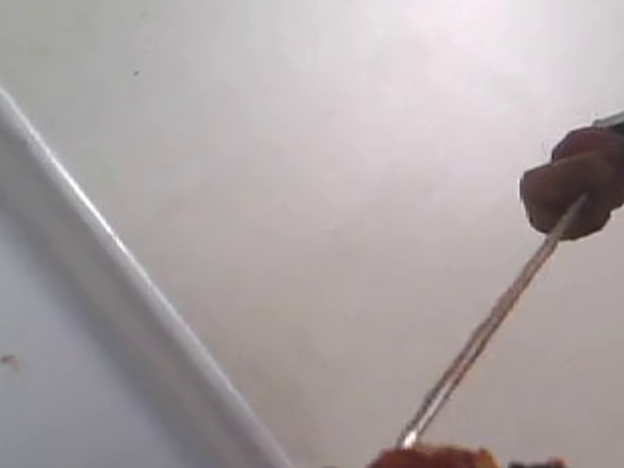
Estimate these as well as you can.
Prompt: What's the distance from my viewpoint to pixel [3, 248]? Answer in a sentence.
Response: Pixel [3, 248] has a depth from the camera of 10.6 in.

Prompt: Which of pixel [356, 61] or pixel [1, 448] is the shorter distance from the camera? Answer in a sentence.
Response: From the camera's viewpoint, the closer of pixel [356, 61] and pixel [1, 448] is pixel [1, 448].

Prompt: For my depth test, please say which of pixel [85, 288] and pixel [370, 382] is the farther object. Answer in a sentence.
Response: Seen from the camera, of pixel [85, 288] and pixel [370, 382] the further one is pixel [370, 382].

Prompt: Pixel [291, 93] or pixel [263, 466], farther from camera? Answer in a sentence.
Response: Between pixel [291, 93] and pixel [263, 466], the greater distance from the camera belongs to pixel [291, 93].

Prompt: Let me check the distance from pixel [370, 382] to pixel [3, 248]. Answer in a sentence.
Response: In the real scene, pixel [370, 382] and pixel [3, 248] are separated by 5.2 in, point to point.

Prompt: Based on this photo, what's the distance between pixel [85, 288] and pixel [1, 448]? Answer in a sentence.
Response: Measured in 3D, the distance from pixel [85, 288] to pixel [1, 448] is 1.9 in.

